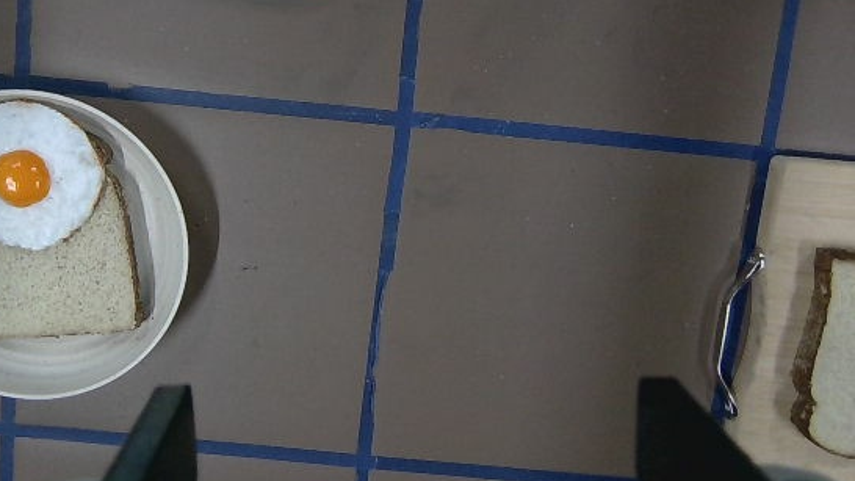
To reach the egg, how far do I go left or right, up or down, forward or back?
Answer: Left 21.5 cm; up 0.8 cm; forward 28.6 cm.
Estimate the left/right move needed to align the gripper with the wooden cutting board @ (808, 213).
Answer: Right 27.7 cm.
Would moving the gripper 18 cm in its pointing direction leave it still before the wooden cutting board @ (808, 213)?
Answer: Yes.
Is the bread @ (826, 354) leftward or rightward of the gripper?
Answer: Right.
If the end effector travels 20 cm straight along where it's pointed, does it stop short of the bread @ (826, 354)?
Answer: Yes.
